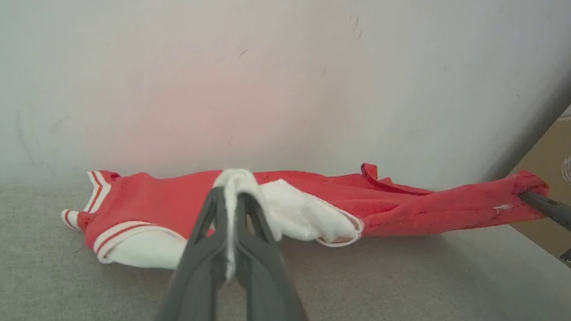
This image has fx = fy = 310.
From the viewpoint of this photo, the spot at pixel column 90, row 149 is 353 mm away.
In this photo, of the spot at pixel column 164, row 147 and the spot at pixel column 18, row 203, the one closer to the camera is the spot at pixel column 18, row 203.
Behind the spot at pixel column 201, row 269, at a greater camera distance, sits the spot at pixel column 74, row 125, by 256 mm.
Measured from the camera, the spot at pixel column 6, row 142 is 298 mm away.
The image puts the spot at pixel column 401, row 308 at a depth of 261 mm.
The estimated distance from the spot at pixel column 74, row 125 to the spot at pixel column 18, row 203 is 142 mm.
